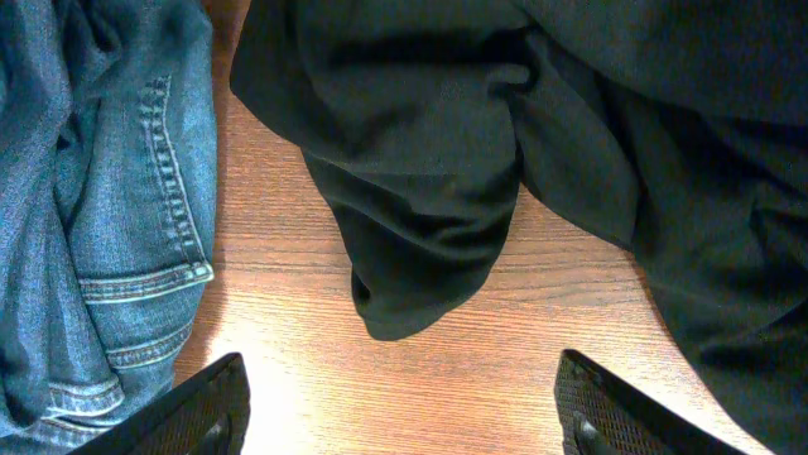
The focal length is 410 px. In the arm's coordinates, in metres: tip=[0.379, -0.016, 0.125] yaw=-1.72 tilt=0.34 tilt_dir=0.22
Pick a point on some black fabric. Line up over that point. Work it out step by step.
Black fabric: at (624, 103)
Where the gripper would land: (432, 261)
Error right in the image ~ 0.089 m
Error up in the image ~ 0.079 m
Image right, in the arm's axes = (cos(yaw), sin(yaw)) = (cos(-1.72), sin(-1.72)) = (-0.149, -0.989)
Image up, in the arm's axes = (-sin(yaw), cos(yaw)) = (0.989, -0.149)
Move = error right * image right + error up * image up = 0.089 * (-0.149, -0.989) + 0.079 * (0.989, -0.149) = (0.065, -0.100) m
Goal = tip + move = (0.379, -0.016) + (0.065, -0.100) = (0.444, -0.116) m
Length of the move = sqrt(0.065**2 + (-0.100)**2) = 0.119 m
Lined up before moving (within 0.02 m)? 0.119 >= 0.02, so no
